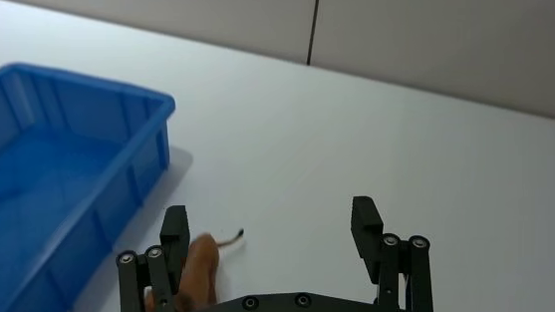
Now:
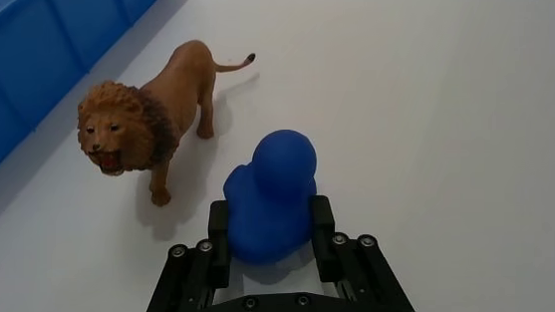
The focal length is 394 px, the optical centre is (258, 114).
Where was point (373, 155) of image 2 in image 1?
hidden
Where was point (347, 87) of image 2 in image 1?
[313, 248]
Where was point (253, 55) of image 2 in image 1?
[242, 230]
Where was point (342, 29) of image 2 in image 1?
[305, 196]
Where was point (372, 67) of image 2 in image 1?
[330, 228]
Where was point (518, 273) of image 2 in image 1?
out of view
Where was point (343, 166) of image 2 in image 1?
out of view
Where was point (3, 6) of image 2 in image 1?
[70, 226]
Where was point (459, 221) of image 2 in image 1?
out of view
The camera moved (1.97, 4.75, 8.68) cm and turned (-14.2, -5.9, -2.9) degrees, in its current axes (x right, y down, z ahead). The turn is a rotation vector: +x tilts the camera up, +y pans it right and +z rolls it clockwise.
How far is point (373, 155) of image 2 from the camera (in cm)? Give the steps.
Match in image 1: hidden, so can't triangulate
Depth ≈ 20.8 cm
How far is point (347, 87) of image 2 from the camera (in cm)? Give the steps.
Match in image 1: (313, 248)
Lens distortion: small
Corrected for the turn = (313, 248) rotated by (14.2, 5.9, 2.9) degrees = (347, 150)
Disparity in y = 150 - 87 = 63 px
Pixels from centre = 150 - 114 = 36 px
Depth = (focal length · move down - pixels from centre · move ahead) / disparity = (394 · 4.75 - 36 · 8.68) / 63 = (1871.5 - 312.48) / 63 = 1559.02 / 63 = 24.7 cm
